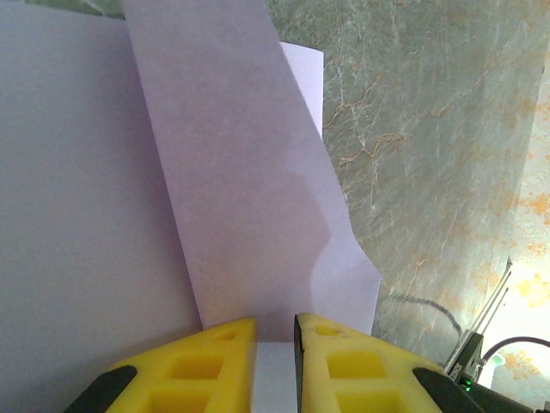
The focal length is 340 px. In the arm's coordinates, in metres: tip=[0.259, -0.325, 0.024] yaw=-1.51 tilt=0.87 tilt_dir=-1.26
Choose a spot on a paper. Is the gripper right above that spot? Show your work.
Paper: pixel (273, 253)
Going straight down, the gripper lands at: (267, 328)
Gap right in the image ≈ 0.002 m
Gap up in the image ≈ 0.022 m
Image right, in the arm's axes = (cos(yaw), sin(yaw)) = (cos(-1.51), sin(-1.51)) = (0.061, -0.998)
Image up, in the arm's axes = (-sin(yaw), cos(yaw)) = (0.998, 0.061)
Move = gap right × image right + gap up × image up = 0.002 × (0.061, -0.998) + 0.022 × (0.998, 0.061) = (0.022, -0.001) m
New position = tip + move = (0.259, -0.325) + (0.022, -0.001) = (0.281, -0.326) m
Distance to move = √(0.022² + (-0.001)²) = 0.022 m
Lined up (within 0.02 m)? 0.022 ≥ 0.02, so no
